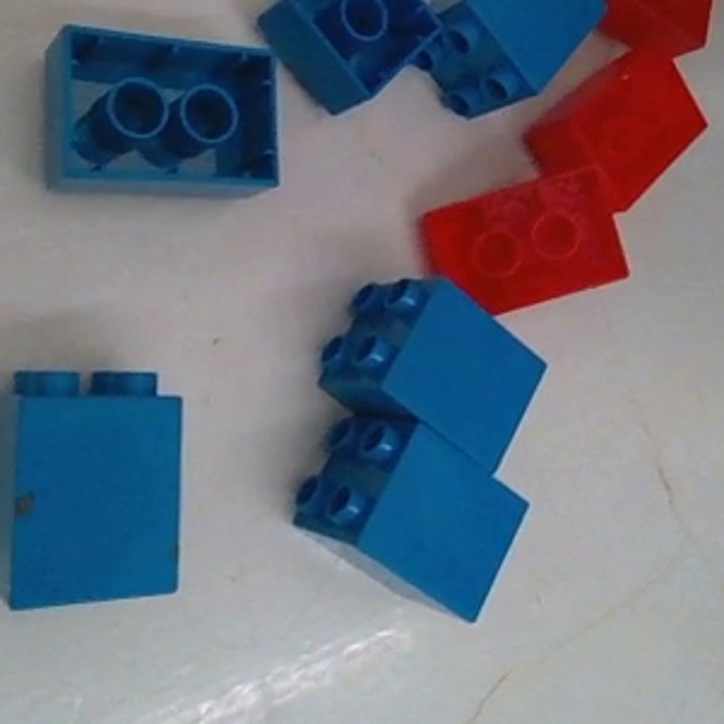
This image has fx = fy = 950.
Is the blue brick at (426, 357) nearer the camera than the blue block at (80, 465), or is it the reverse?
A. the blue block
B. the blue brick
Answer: A
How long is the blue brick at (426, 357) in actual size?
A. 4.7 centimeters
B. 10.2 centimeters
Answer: A
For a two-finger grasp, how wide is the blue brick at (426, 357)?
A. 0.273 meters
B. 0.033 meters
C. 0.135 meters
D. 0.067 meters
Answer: B
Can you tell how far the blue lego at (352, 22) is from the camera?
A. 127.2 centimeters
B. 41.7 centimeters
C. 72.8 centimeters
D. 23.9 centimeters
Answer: D
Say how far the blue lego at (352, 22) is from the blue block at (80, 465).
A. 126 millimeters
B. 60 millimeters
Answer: A
